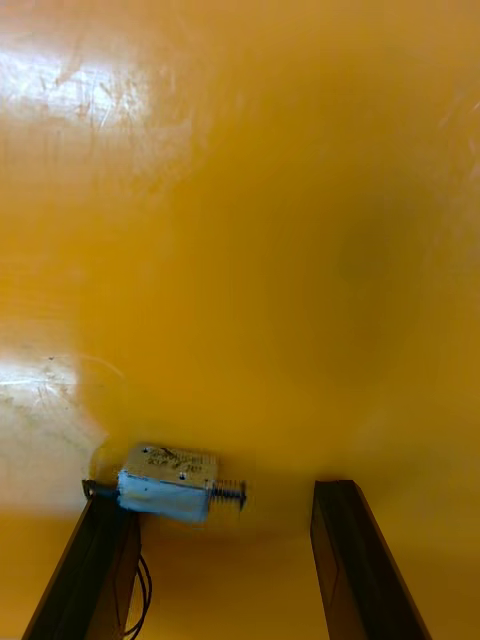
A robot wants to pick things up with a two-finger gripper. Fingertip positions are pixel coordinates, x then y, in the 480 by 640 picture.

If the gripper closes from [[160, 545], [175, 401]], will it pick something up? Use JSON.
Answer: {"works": true}

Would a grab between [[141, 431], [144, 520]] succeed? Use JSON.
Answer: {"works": true}

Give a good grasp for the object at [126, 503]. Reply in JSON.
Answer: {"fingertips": [[166, 532], [174, 420]]}

